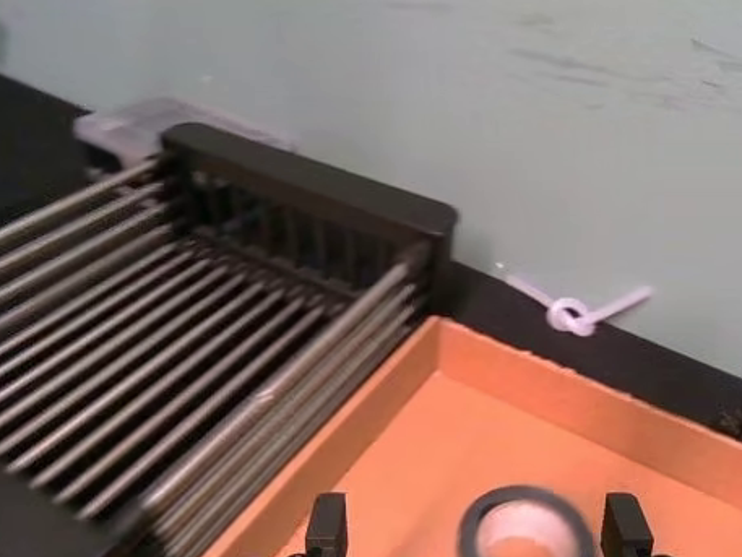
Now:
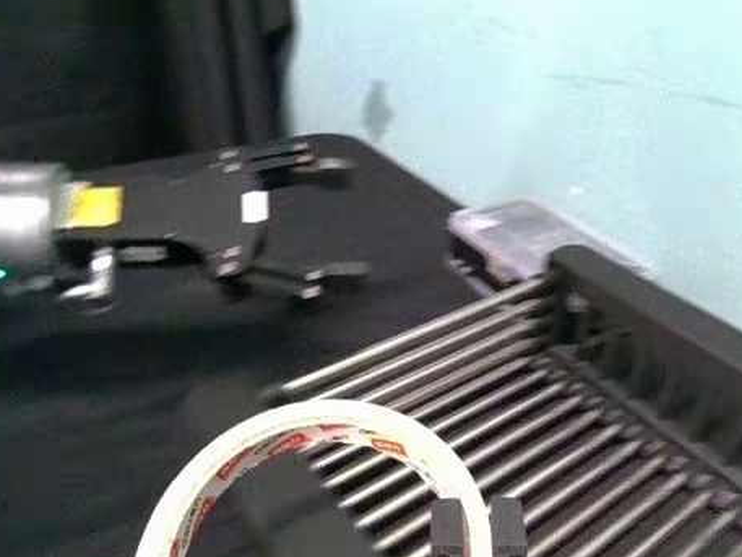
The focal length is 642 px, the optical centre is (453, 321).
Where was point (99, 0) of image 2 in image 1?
out of view
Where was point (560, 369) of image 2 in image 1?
[206, 247]
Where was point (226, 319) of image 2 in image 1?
out of view
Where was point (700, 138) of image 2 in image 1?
[285, 1]
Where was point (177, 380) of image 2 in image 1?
out of view
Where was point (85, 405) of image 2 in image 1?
out of view
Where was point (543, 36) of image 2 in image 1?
out of view
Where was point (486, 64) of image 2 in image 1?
out of view
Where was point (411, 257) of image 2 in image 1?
[49, 177]
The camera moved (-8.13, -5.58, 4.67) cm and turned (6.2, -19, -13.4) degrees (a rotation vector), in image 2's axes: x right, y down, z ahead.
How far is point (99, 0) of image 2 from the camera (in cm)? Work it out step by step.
Match in image 1: out of view, so can't triangulate
Estimated depth ~ 91.7 cm
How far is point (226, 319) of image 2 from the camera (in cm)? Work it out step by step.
Match in image 1: out of view, so can't triangulate
Estimated depth ~ 49.3 cm
